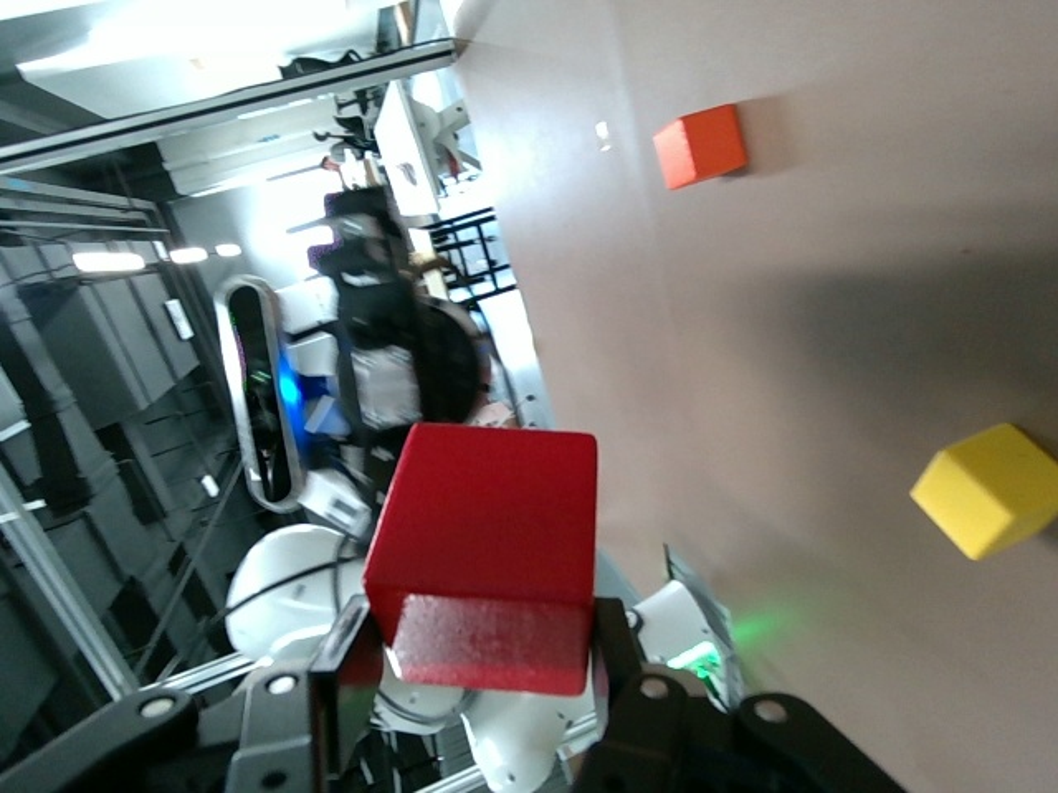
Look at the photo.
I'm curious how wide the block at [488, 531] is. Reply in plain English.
The block at [488, 531] is approximately 5.0 centimetres in width.
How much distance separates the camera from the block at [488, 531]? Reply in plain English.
The camera is separated from the block at [488, 531] by 14.6 centimetres.
